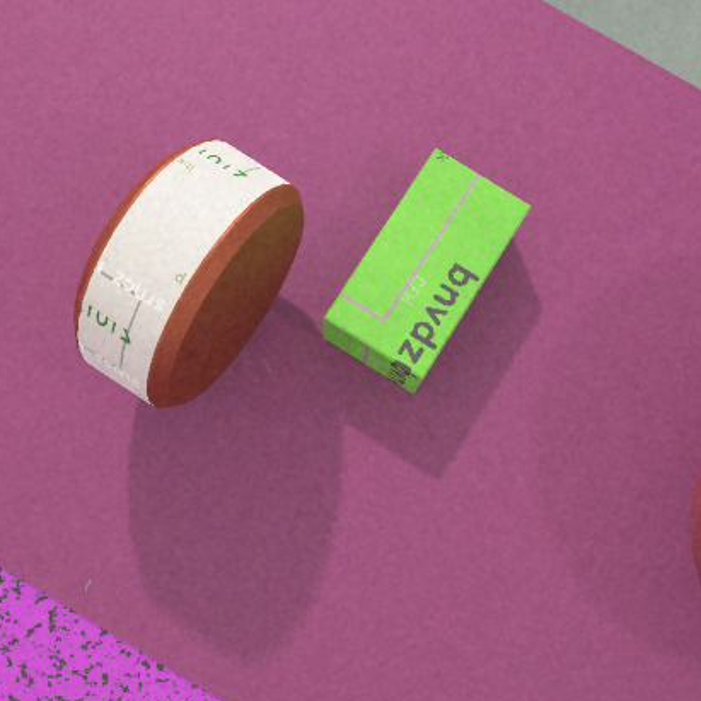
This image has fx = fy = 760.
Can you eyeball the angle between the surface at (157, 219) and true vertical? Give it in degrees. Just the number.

89

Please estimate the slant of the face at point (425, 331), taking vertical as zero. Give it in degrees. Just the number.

90

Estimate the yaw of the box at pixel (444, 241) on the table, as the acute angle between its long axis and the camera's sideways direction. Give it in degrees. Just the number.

58

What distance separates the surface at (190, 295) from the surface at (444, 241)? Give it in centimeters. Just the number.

10.3

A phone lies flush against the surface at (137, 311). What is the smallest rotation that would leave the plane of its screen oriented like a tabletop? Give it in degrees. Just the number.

34

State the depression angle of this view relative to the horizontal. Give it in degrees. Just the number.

76

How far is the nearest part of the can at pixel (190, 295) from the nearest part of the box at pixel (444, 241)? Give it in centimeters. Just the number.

2.2

